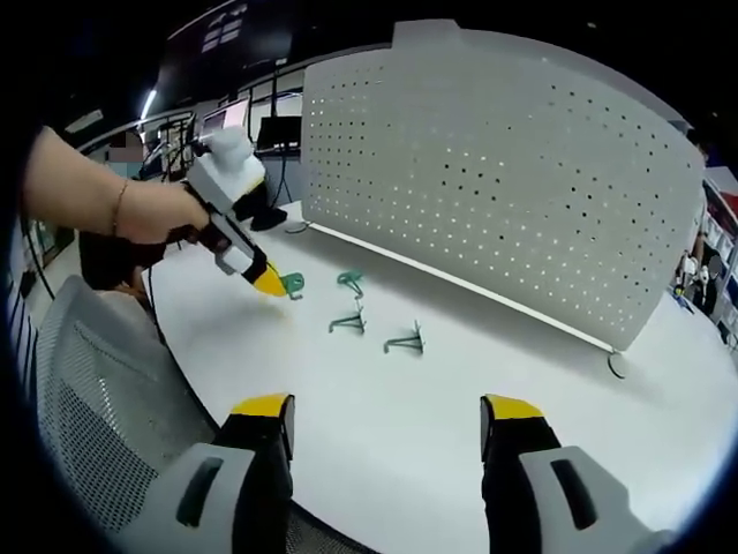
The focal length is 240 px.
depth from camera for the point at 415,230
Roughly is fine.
It's roughly 39 cm from the lens.
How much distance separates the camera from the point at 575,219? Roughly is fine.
That's 24 cm.
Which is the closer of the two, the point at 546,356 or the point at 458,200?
The point at 546,356, by the look of it.
